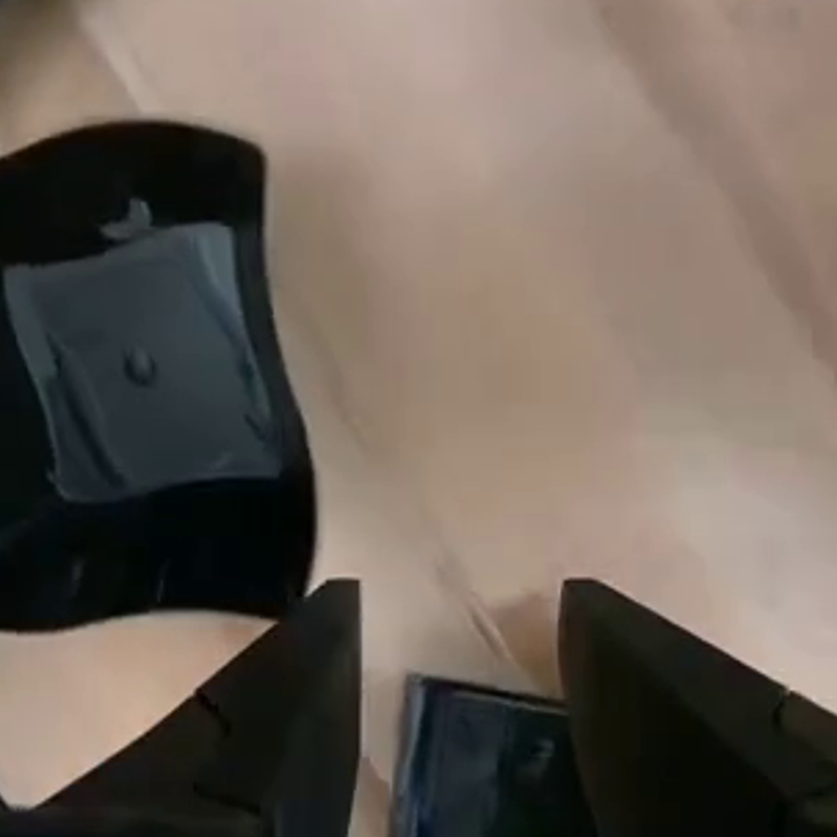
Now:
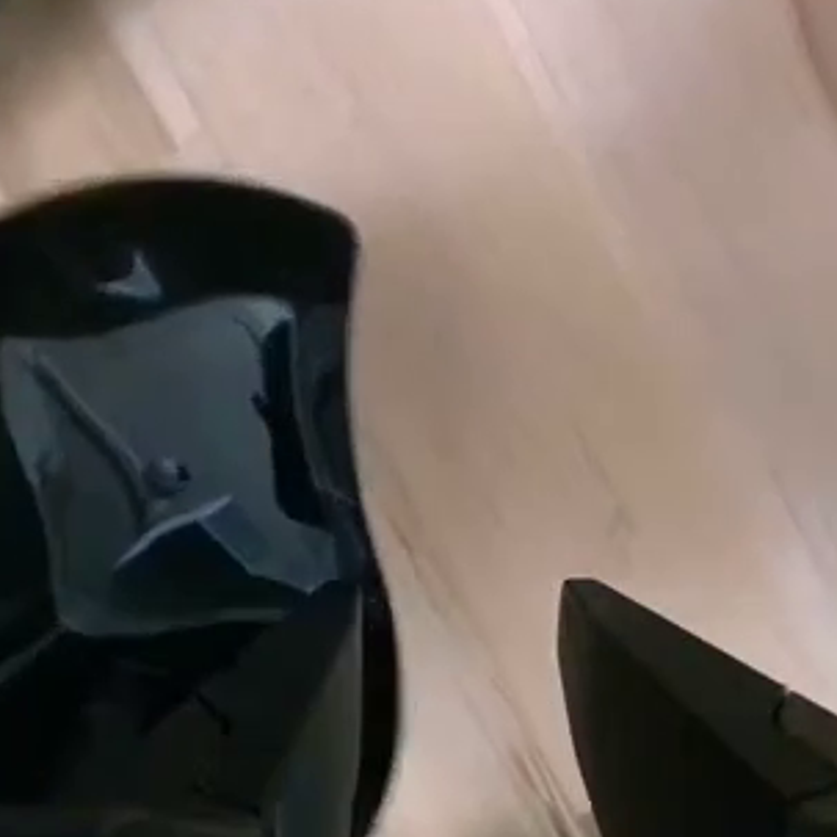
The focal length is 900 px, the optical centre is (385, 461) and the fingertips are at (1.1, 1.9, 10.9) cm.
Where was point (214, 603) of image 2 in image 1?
[181, 471]
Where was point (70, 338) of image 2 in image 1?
[60, 263]
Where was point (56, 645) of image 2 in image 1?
[58, 511]
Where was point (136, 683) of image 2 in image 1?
[121, 535]
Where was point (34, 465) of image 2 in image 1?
[37, 368]
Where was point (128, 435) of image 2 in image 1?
[109, 341]
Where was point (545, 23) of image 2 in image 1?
[411, 3]
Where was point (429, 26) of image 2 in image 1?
[323, 6]
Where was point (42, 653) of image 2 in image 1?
[47, 517]
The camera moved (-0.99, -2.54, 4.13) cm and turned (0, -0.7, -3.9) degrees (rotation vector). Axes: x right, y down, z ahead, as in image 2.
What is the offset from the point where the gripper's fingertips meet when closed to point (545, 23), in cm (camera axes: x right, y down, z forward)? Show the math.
Same point in image 1: (411, 3)
Lens distortion: small
With the camera's turn undone = (411, 3) rotated by (0, 0.7, 3.9) degrees = (453, 6)
Shift in x = 453 - 545 = -92 px
Pixels from centre = 453 - 385 = 68 px
Depth = (focal length * move right - pixels from centre * move ahead) / shift = (900 * (-0.99) - 68 * 4.13) / (-92) = (-891 - 280.84) / (-92) = -1171.84 / (-92) = 12.7 cm
Right of the camera = (x - centre x) * depth / focal length = (545 - 385) * 12.7 / 900 = 2.3 cm
Down from the camera = (y - centre y) * depth / focal length = (23 - 461) * 12.7 / 900 = -6.2 cm
Offset = (right, down, depth) - fingertips = (2.3, -6.2, 12.7) - (1.1, 1.9, 10.9) = (1.2, -8.1, 1.8) cm
If I closed now, would that point be between the fingertips? no
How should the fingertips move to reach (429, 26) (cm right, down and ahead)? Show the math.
Same point in image 1: (323, 6)
Lens distortion: small
With the camera's turn undone = (323, 6) rotated by (0, 0.7, 3.9) degrees = (365, 3)
Shift in x = 365 - 429 = -64 px
Pixels from centre = 365 - 385 = -20 px
Depth = (focal length * move right - pixels from centre * move ahead) / shift = (900 * (-0.99) - (-20) * 4.13) / (-64) = (-891 - (-82.6)) / (-64) = -808.4 / (-64) = 12.6 cm
Right of the camera = (x - centre x) * depth / focal length = (429 - 385) * 12.6 / 900 = 0.6 cm
Down from the camera = (y - centre y) * depth / focal length = (26 - 461) * 12.6 / 900 = -6.1 cm
Offset = (right, down, depth) - fingertips = (0.6, -6.1, 12.6) - (1.1, 1.9, 10.9) = (-0.5, -8.0, 1.7) cm
If I closed now, would that point be between the fingertips? no
